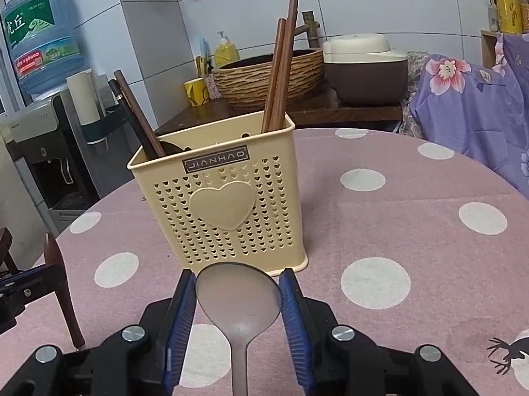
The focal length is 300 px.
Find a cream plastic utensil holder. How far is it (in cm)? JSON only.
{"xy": [222, 200], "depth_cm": 25.5}
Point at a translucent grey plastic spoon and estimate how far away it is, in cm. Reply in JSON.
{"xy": [238, 296], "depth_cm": 11.8}
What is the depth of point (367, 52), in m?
0.612
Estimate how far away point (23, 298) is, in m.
0.144
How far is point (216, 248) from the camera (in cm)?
28.8
